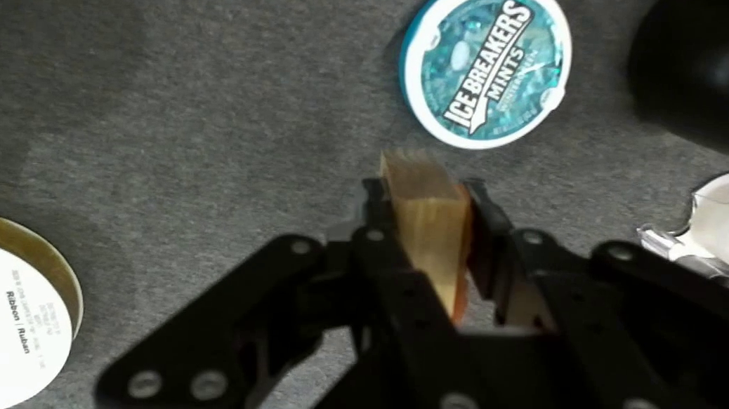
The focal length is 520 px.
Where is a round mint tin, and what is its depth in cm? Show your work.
Position in the image: (486, 55)
Opposite edges: (407, 101), (566, 21)
Apparent size = sqrt((566 - 407)^2 + (101 - 21)^2) = 178 px
Actual size: about 7.8 cm
Distance from the camera = focal length * actual size / apparent size = 520 * 7.8 / 178 = 22.8 cm
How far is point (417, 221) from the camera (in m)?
0.148
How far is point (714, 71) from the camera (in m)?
0.197
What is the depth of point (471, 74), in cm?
22.9
